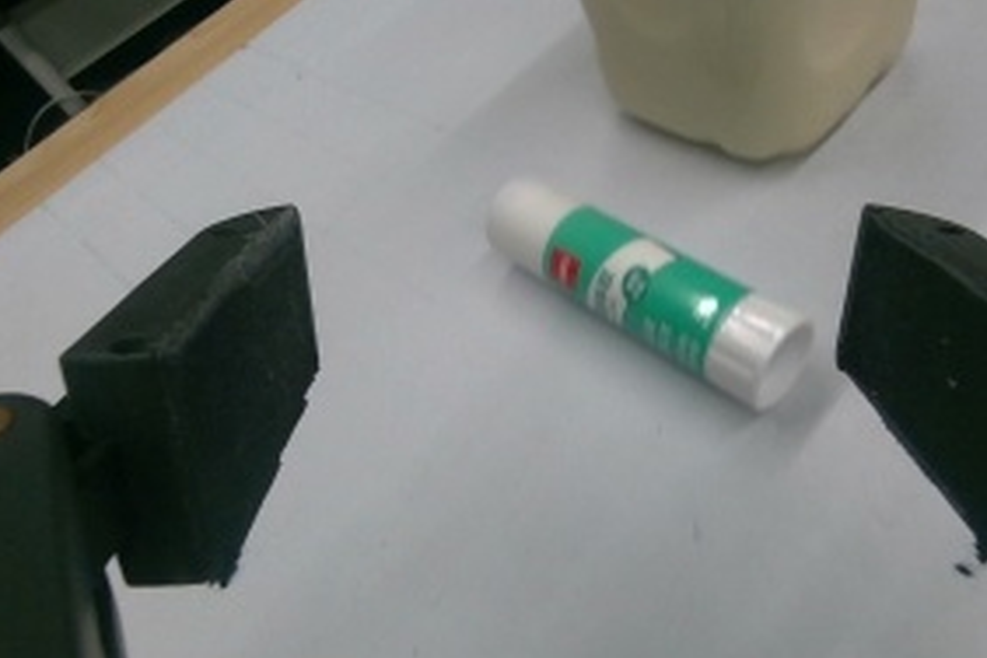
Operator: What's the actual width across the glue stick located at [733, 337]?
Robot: 23 mm
